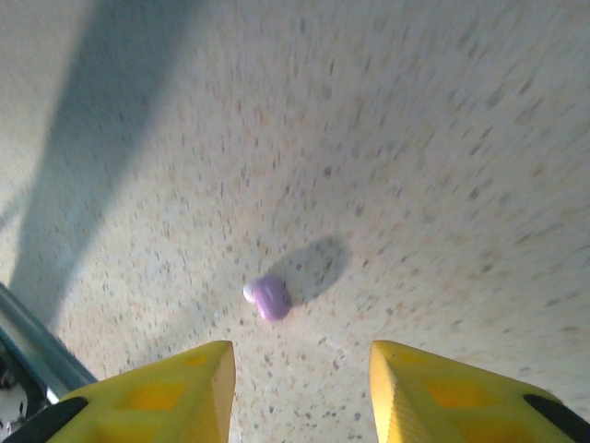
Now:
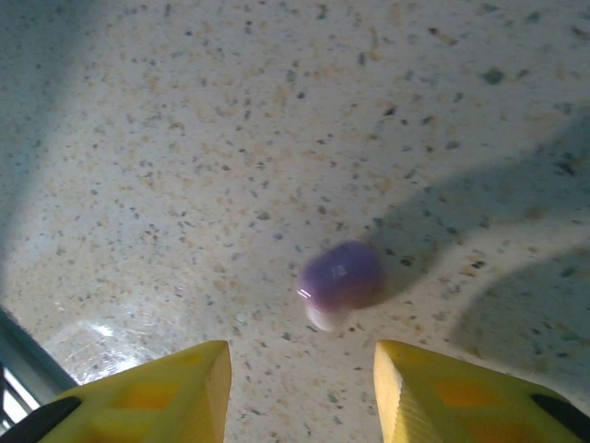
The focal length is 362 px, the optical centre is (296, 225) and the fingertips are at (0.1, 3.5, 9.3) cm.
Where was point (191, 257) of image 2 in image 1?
[189, 279]
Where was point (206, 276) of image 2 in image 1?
[197, 290]
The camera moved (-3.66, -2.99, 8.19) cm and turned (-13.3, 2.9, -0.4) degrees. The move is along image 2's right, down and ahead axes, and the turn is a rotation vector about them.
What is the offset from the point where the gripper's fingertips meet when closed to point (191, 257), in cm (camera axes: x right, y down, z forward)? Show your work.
In image 1: (189, 279)
Lens distortion: small
Corrected for the turn = (189, 279) rotated by (13.3, -2.9, 0.4) degrees = (169, 194)
Disparity in y = 194 − 257 = -63 px
Pixels from centre = 194 − 225 = -31 px
Depth = (focal length × move down − pixels from centre × move ahead) ÷ disparity = (362 × (-2.99) − (-31) × 8.19) ÷ (-63) = (-1082.38 − (-253.89)) ÷ (-63) = -828.49 ÷ (-63) = 13.2 cm
Right of the camera = (x − centre x) × depth ÷ focal length = (191 − 296) × 13.2 ÷ 362 = -3.8 cm
Down from the camera = (y − centre y) × depth ÷ focal length = (257 − 225) × 13.2 ÷ 362 = 1.2 cm
From the fingertips = (right, down, depth) − fingertips = (-3.8, 1.2, 13.2) − (0.1, 3.5, 9.3) = (-3.9, -2.3, 3.9) cm
Between the fingers? no
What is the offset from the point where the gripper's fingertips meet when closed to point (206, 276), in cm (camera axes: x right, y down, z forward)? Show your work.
In image 1: (197, 290)
Lens distortion: small
Corrected for the turn = (197, 290) rotated by (13.3, -2.9, 0.4) degrees = (178, 205)
Disparity in y = 205 − 276 = -71 px
Pixels from centre = 205 − 225 = -20 px
Depth = (focal length × move down − pixels from centre × move ahead) ÷ disparity = (362 × (-2.99) − (-20) × 8.19) ÷ (-71) = (-1082.38 − (-163.8)) ÷ (-71) = -918.58 ÷ (-71) = 12.9 cm
Right of the camera = (x − centre x) × depth ÷ focal length = (206 − 296) × 12.9 ÷ 362 = -3.2 cm
Down from the camera = (y − centre y) × depth ÷ focal length = (276 − 225) × 12.9 ÷ 362 = 1.8 cm
From the fingertips = (right, down, depth) − fingertips = (-3.2, 1.8, 12.9) − (0.1, 3.5, 9.3) = (-3.3, -1.7, 3.6) cm
Between the fingers? no
